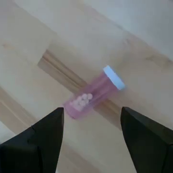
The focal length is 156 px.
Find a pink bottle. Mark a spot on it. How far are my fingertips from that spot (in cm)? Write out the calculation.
Where the fingertips would meet: pixel (93, 113), depth ≈ 10.9 cm
Pink bottle: pixel (93, 98), depth ≈ 17.3 cm
Ahead = object depth − fingertip depth = 17.3 − 10.9 = 6.4 cm
Right of the fingertips ≈ 0.6 cm
Down from the fingertips ≈ -0.6 cm
Distance = √(ahead² + right² + down²) = √(6.4² + 0.6² + (-0.6)²) = 6.5 cm
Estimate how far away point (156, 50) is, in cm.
15.4
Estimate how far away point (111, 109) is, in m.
0.170
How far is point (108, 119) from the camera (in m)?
0.172
